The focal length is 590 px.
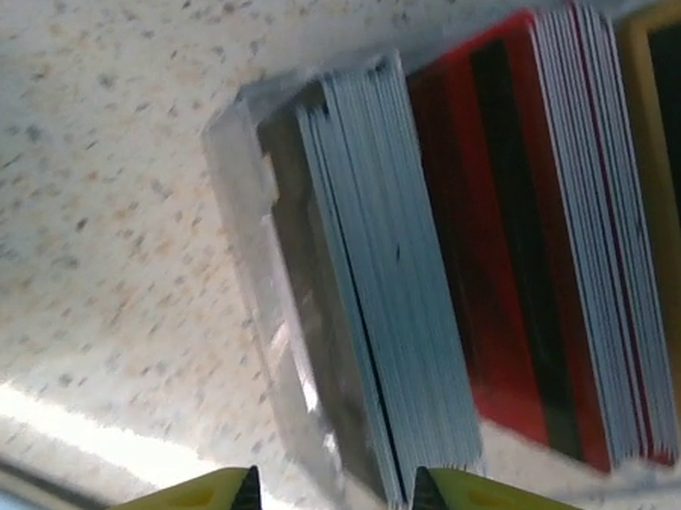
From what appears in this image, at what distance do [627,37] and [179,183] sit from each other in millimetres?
119

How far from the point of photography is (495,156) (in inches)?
4.59

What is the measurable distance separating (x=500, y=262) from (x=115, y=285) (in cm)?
11.4

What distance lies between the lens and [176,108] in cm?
17.1

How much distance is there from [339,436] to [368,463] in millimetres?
13

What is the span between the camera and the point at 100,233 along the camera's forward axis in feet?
0.572

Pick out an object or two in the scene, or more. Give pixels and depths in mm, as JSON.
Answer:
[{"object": "credit cards", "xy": [395, 288], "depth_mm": 118}]

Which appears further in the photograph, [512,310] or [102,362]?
[102,362]

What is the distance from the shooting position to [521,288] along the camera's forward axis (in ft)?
0.392

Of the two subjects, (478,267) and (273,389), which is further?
(273,389)

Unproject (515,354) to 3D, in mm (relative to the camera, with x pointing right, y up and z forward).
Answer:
(37, -21, 126)

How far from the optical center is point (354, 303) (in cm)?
11.7

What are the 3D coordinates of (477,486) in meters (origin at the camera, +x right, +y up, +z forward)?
(0.019, -0.032, 0.082)

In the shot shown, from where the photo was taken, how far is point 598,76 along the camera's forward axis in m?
0.104

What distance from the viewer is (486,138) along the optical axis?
118 millimetres

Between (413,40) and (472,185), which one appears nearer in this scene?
(472,185)

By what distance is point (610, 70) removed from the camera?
0.104m

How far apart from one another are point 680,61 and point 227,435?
0.151 meters
